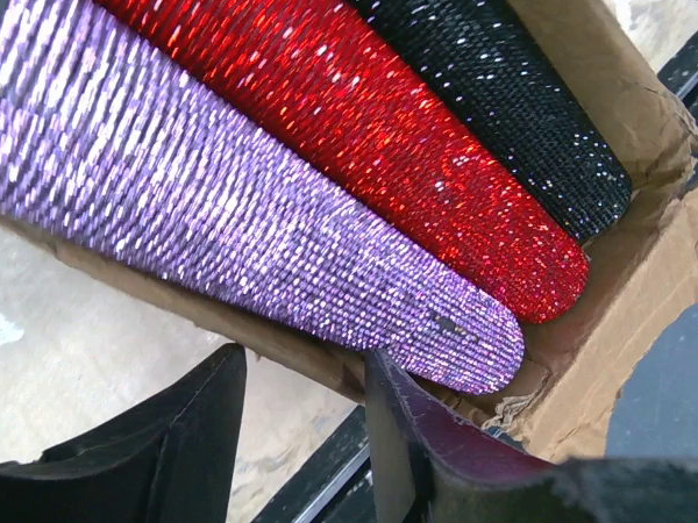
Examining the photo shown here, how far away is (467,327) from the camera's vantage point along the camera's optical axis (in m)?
0.158

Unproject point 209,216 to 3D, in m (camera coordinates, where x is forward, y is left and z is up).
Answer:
(0.109, 0.031, 0.010)

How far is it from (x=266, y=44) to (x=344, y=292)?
0.207 ft

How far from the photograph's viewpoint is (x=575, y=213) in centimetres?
18.2

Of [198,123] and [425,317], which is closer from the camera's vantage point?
[198,123]

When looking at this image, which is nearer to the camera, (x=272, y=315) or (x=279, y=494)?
(x=272, y=315)

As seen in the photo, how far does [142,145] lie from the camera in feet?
0.320

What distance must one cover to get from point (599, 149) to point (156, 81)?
0.151m

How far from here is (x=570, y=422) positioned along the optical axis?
18.9 cm

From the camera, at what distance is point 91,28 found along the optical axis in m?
0.089

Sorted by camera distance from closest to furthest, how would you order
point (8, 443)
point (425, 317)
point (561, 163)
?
point (425, 317) < point (561, 163) < point (8, 443)

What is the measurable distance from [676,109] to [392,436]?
0.173 meters

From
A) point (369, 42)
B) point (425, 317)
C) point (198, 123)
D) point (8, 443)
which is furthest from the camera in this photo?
point (8, 443)

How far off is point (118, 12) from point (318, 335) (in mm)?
90

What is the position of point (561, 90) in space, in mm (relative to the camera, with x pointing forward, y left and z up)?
(168, -70, 56)

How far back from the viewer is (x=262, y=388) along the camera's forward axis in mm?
283

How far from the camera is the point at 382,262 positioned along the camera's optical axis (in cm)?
13.7

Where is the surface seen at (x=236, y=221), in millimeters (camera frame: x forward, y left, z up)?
(112, 25, 9)

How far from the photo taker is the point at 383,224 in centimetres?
14.1

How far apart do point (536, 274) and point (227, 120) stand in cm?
11.7

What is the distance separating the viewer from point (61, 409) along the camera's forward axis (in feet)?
0.782

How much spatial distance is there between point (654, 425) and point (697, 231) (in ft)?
1.042

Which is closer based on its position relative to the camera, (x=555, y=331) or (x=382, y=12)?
(x=382, y=12)
